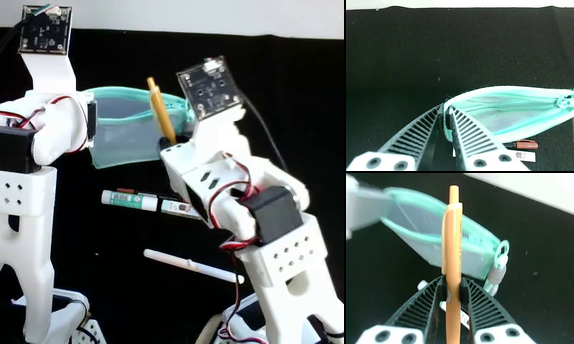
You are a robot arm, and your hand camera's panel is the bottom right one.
The yellow pen at x=451, y=240 is how far from the camera, in mm? -> 125 mm.
Point x=443, y=337 is how far from the camera, in mm? -> 298 mm.
Point x=489, y=316 is how far from the camera, in mm? -> 89 mm.
Point x=561, y=294 is how far from the camera, in mm? -> 330 mm.
Point x=452, y=311 is how far from the camera, in mm? -> 133 mm.
Point x=381, y=280 is how far from the camera, in mm? -> 359 mm.
Compared with point x=566, y=335, is point x=424, y=329 closer to the camera? Reply YES or NO. -> YES.
